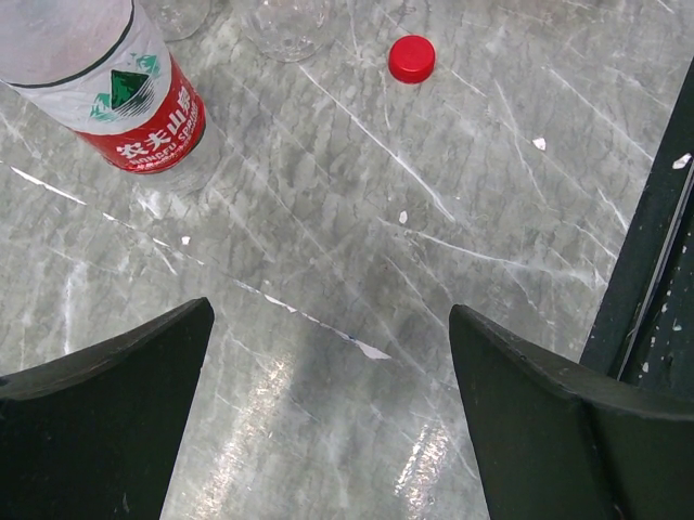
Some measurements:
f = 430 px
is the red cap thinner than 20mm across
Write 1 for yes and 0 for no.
0
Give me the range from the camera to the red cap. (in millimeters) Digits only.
288
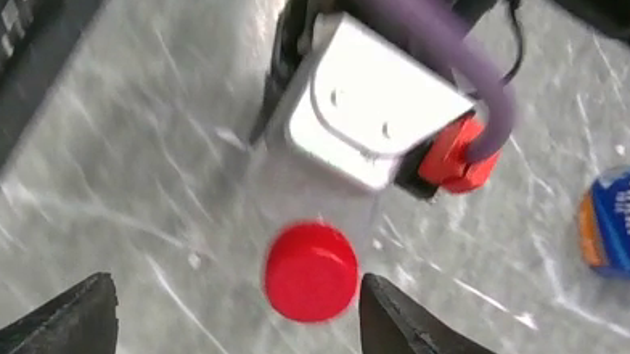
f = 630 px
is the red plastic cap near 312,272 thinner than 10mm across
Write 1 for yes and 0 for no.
0
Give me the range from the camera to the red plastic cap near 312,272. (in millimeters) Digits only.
198
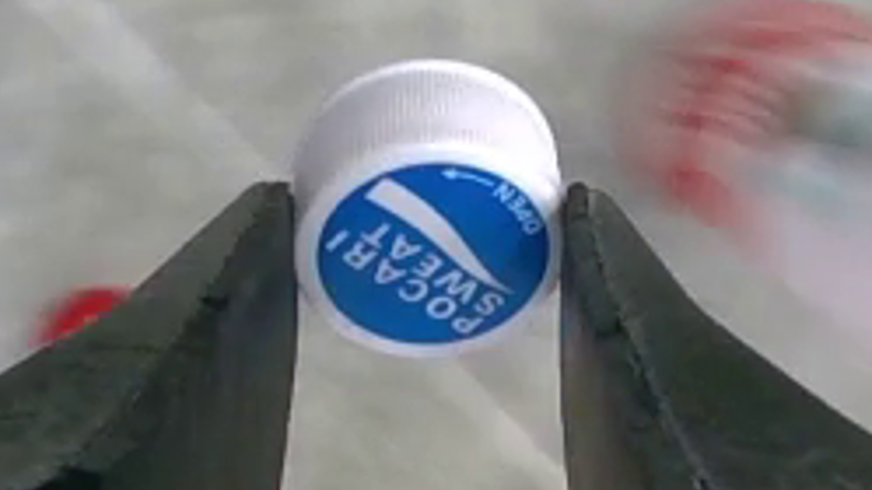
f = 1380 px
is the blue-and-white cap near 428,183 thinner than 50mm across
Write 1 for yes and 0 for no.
1
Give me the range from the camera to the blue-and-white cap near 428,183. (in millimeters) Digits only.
136
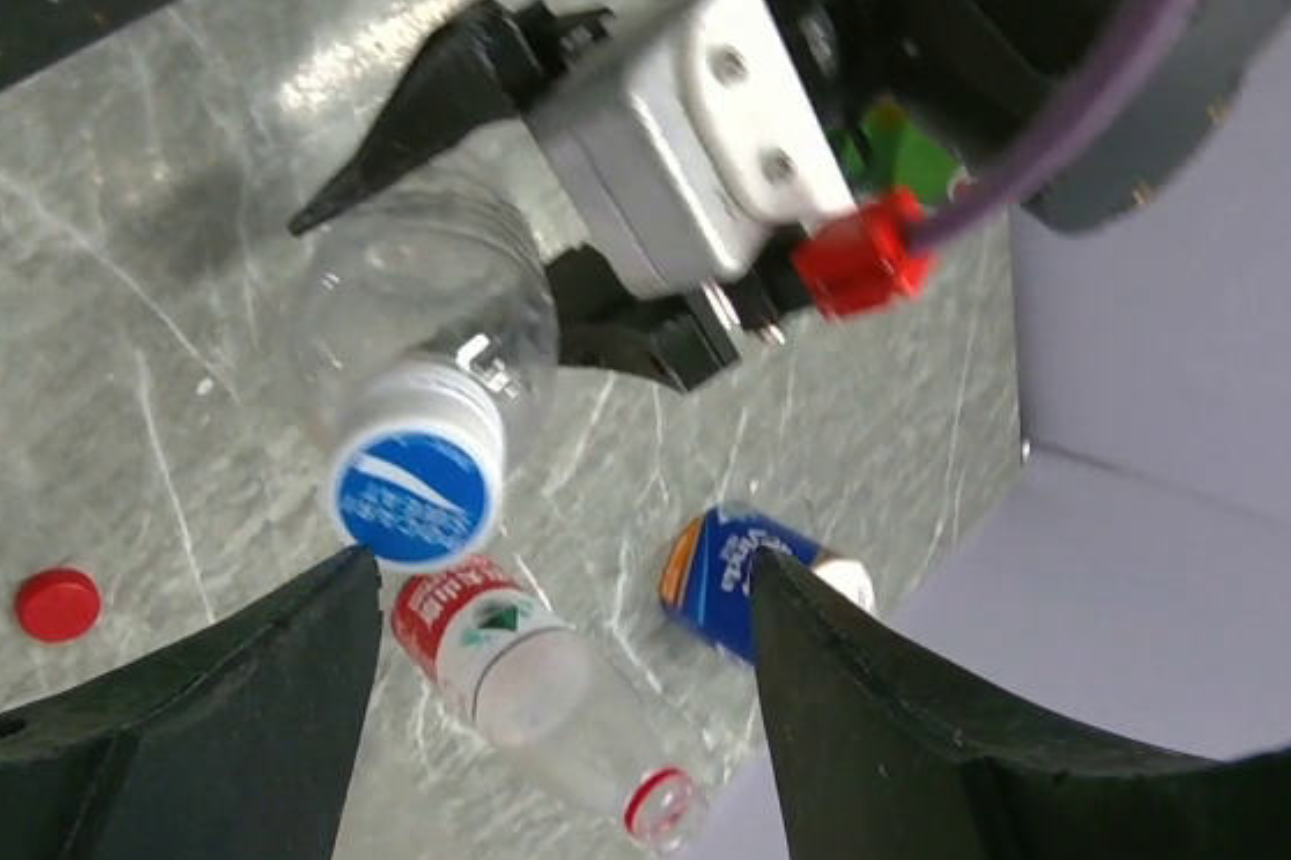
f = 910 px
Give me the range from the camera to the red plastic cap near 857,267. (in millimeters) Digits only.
159
